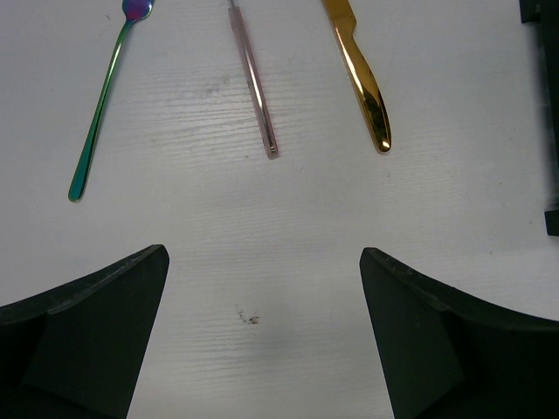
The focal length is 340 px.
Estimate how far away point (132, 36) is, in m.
0.269
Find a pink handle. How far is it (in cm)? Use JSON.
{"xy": [253, 83], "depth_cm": 26.5}
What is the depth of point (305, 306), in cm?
26.9
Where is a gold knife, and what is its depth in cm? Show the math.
Location: (360, 78)
Endpoints: (351, 77), (370, 70)
Apparent size = sqrt((370 - 351)^2 + (77 - 70)^2) = 20 px
Physical size ≈ 1.6 cm
Depth = focal length * physical size / apparent size = 340 * 1.6 / 20 = 27.2 cm
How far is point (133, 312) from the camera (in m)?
0.117
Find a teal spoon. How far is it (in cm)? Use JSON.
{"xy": [100, 105], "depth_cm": 27.0}
